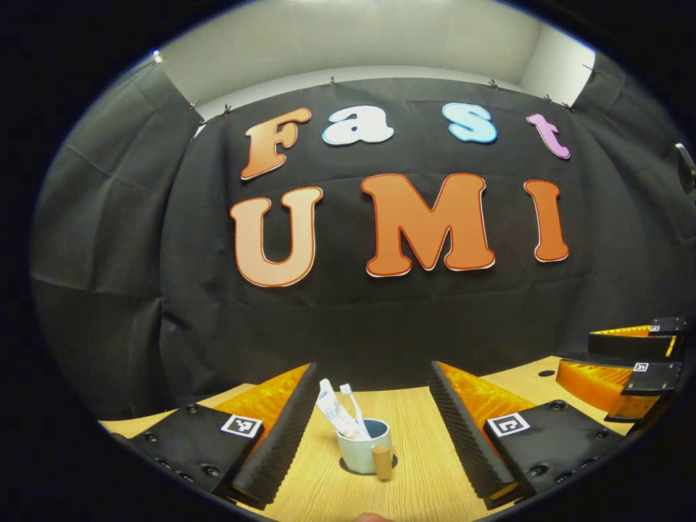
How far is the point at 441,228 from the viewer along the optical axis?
0.60 metres

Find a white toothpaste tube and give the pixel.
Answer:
[331, 412]

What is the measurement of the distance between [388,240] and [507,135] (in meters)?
0.69

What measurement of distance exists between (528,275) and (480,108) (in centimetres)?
77.5

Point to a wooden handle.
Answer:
[381,462]

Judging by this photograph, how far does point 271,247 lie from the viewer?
2.204 feet

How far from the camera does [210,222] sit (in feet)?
2.33

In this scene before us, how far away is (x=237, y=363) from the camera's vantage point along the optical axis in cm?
64.4

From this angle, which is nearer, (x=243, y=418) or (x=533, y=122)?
(x=243, y=418)

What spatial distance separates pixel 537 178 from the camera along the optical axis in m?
0.56

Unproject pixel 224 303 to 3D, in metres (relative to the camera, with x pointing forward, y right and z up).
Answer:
(0.676, -0.409, -0.153)

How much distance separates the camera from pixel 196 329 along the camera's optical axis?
61.2 centimetres

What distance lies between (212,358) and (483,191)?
42.01 inches

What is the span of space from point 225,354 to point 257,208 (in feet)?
1.82

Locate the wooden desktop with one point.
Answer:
[427,464]

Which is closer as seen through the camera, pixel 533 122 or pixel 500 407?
pixel 500 407

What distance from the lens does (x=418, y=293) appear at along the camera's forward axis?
0.59 m

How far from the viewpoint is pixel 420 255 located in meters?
0.60

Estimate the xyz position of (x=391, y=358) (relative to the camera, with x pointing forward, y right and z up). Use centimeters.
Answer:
(59.0, 11.6, -31.0)

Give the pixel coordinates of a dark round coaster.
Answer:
(342, 465)

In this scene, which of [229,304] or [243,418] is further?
[229,304]
